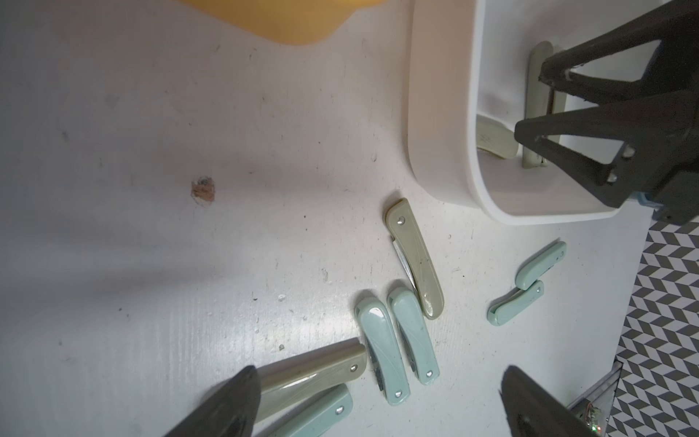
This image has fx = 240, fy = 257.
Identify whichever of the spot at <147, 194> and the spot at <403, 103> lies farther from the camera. The spot at <403, 103>.
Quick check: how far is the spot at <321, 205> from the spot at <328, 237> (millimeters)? 20 millimetres.
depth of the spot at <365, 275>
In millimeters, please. 179 millimetres.
